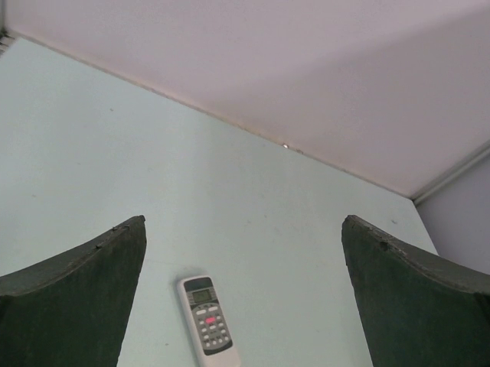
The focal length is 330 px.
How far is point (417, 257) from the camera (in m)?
0.10
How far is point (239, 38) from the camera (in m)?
0.67
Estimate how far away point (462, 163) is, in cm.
97.5
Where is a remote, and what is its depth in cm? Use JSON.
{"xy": [215, 349], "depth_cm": 42.6}
